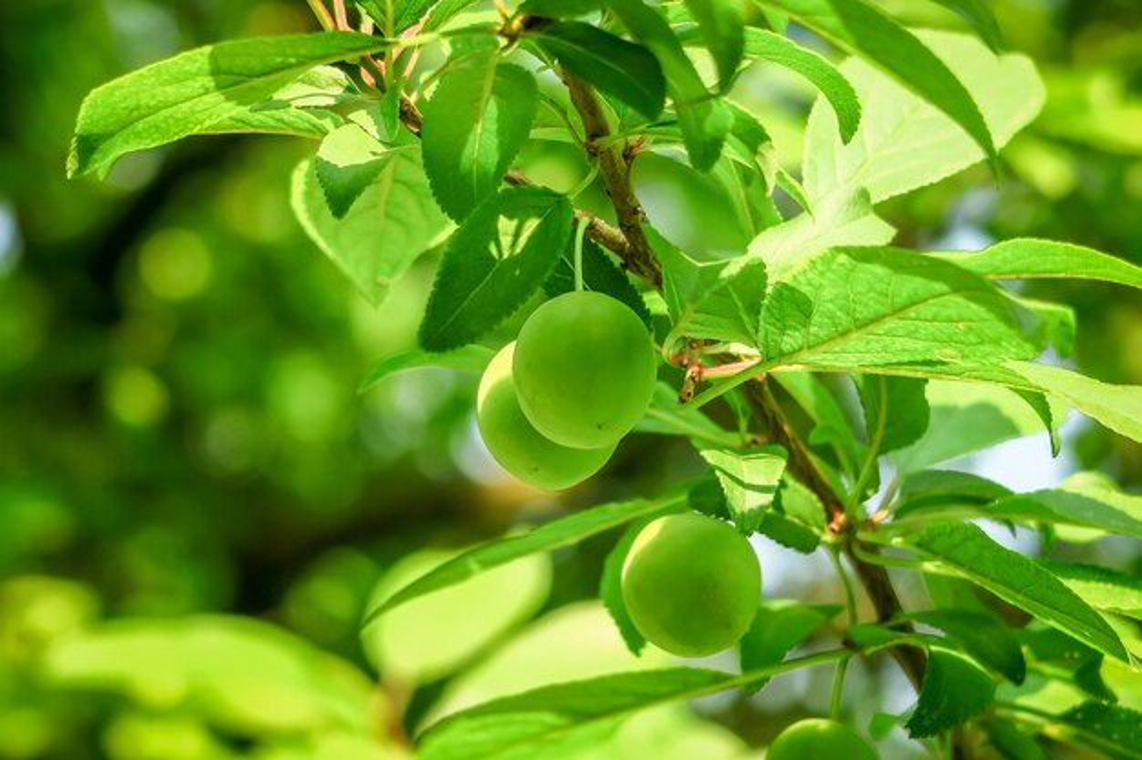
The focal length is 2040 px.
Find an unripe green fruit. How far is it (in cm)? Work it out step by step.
Position in the image: (584, 369)
Endpoints: (582, 292), (586, 447)
Size in pixels = √((586 - 582)² + (447 - 292)²) = 155 px
True size ≈ 2.6 cm
Depth = focal length × true size / size in pixels = 2040 × 2.6 / 155 = 34.2 cm
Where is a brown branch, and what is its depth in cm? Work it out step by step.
Position in the image: (757, 394)
Endpoints: (407, 99), (922, 678)
Size in pixels = √((922 - 407)² + (678 - 99)²) = 775 px
True size ≈ 14.2 cm
Depth = focal length × true size / size in pixels = 2040 × 14.2 / 775 = 37.4 cm
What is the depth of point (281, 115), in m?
0.368
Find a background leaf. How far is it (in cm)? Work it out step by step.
Position in the image: (529, 547)
Endpoints: (365, 616), (683, 492)
Size in pixels = √((683 - 365)² + (616 - 492)²) = 341 px
True size ≈ 6.9 cm
Depth = focal length × true size / size in pixels = 2040 × 6.9 / 341 = 41.3 cm
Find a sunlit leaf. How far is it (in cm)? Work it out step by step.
Position in the image: (199, 92)
Endpoints: (72, 143), (378, 37)
Size in pixels = √((378 - 72)² + (143 - 37)²) = 324 px
True size ≈ 5.4 cm
Depth = focal length × true size / size in pixels = 2040 × 5.4 / 324 = 34.0 cm
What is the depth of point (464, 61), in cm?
34.6
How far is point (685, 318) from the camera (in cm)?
34.5
